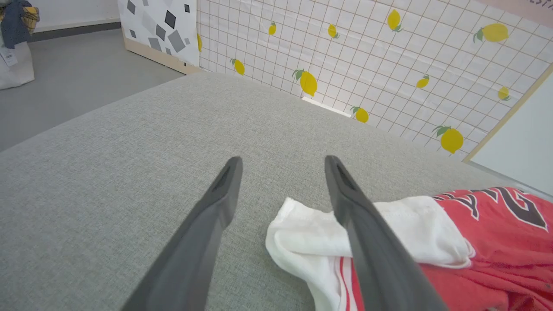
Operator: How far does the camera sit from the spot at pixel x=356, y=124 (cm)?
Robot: 37.9
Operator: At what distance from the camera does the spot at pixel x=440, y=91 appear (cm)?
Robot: 71.8
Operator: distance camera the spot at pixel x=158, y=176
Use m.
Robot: 0.204
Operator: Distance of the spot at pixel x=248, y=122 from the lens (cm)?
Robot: 30.2
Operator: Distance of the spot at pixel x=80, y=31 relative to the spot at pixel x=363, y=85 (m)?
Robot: 1.814
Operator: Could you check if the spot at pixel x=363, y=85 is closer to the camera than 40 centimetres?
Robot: No.
